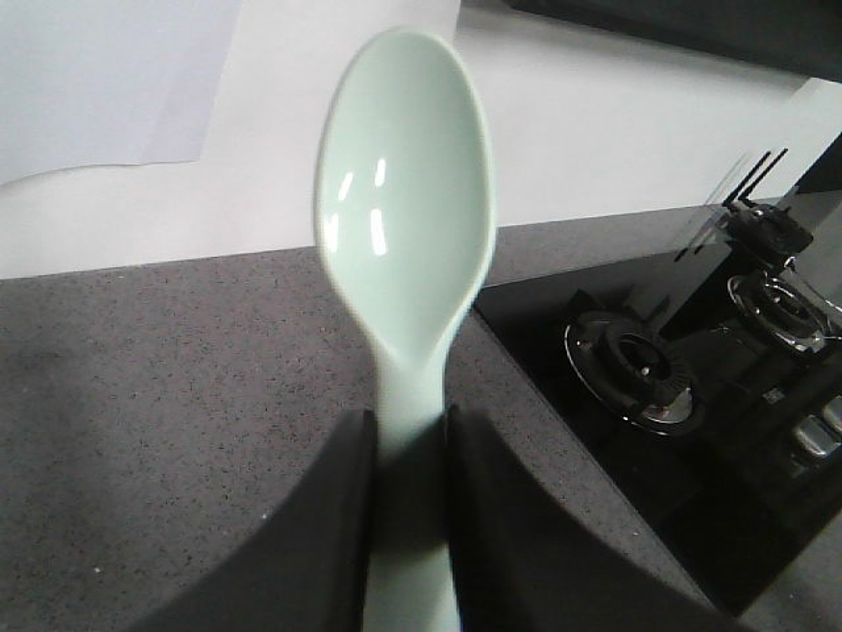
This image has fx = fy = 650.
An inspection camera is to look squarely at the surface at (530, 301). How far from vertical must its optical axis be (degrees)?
1
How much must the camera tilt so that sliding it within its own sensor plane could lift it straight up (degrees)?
38
